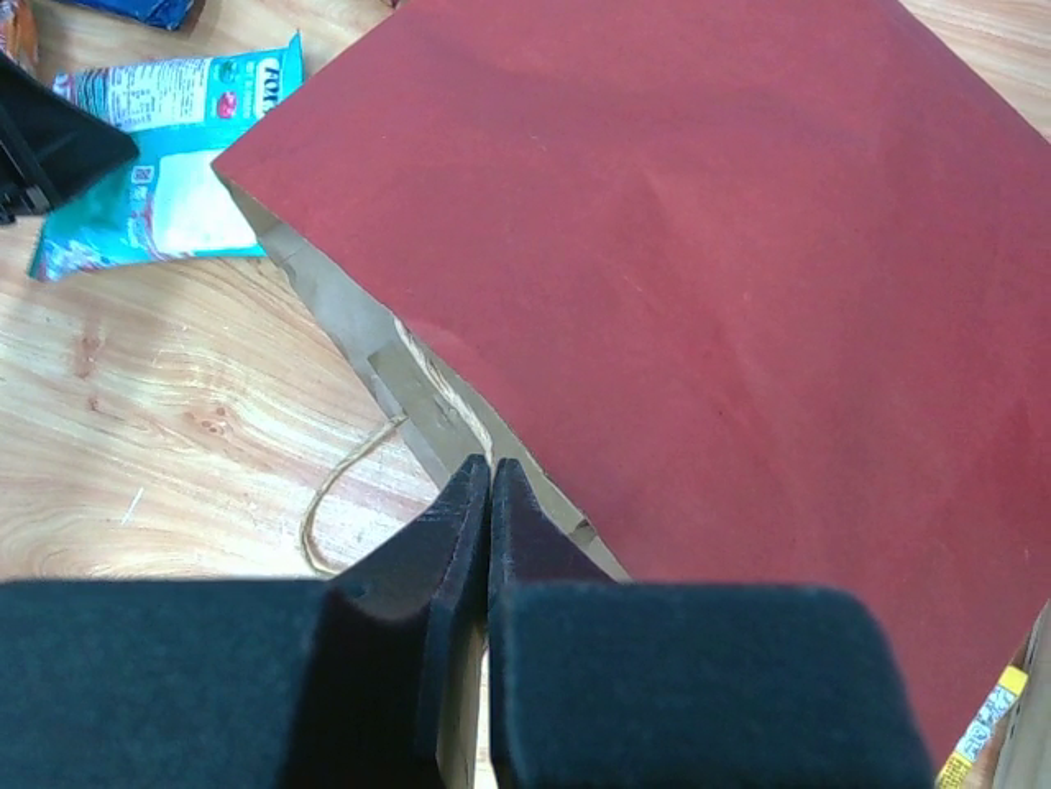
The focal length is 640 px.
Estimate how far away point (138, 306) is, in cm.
38.2
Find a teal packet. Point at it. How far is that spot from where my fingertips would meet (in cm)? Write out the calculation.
Where the fingertips would meet: pixel (493, 474), depth ≈ 14.9 cm
Teal packet: pixel (161, 206), depth ≈ 36.5 cm
Ahead = object depth − fingertip depth = 36.5 − 14.9 = 21.6 cm
Right of the fingertips ≈ -20.0 cm
Down from the fingertips ≈ -12.6 cm
Total distance = √(ahead² + right² + down²) = √(21.6² + (-20.0)² + (-12.6)²) = 32.0 cm
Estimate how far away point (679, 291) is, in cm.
17.6
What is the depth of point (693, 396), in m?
0.17
